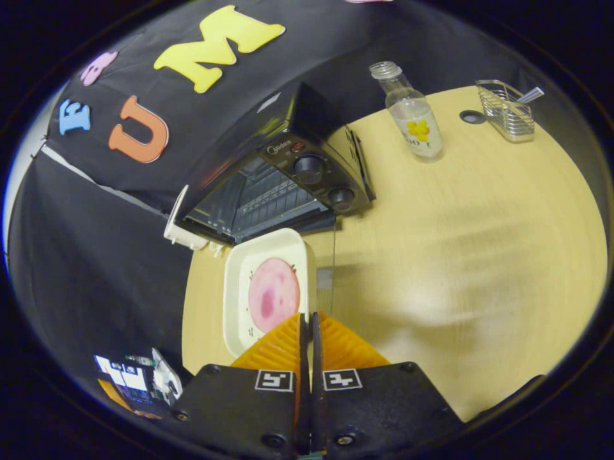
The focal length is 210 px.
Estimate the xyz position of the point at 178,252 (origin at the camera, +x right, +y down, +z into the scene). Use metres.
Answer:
(-0.750, 0.142, 1.024)

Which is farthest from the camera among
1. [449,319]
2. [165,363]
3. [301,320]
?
[165,363]

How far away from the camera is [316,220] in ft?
1.153

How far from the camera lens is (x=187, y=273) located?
1045 mm

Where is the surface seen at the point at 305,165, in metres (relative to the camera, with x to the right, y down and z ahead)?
(-0.002, -0.083, 0.222)

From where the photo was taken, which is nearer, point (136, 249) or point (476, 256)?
point (476, 256)

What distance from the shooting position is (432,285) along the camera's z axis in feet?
0.713

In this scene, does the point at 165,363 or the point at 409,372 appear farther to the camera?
the point at 165,363

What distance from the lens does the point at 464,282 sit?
189 mm

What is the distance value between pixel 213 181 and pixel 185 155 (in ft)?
1.904

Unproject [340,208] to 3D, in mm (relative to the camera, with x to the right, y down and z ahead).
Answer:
(48, -35, 290)

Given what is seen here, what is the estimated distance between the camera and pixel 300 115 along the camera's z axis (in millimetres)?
207

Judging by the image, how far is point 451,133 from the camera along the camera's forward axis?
270mm

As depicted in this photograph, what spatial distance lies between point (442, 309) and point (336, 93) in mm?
602

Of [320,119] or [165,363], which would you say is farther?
[165,363]

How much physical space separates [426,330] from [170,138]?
93.9 cm

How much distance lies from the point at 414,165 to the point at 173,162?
0.870 m

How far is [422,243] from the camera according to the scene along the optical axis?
0.250m

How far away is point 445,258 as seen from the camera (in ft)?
0.720

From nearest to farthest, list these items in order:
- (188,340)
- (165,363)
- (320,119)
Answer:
(320,119) → (188,340) → (165,363)

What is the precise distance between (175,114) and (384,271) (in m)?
0.795

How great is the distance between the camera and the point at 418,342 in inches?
7.54

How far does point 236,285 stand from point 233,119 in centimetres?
60.4
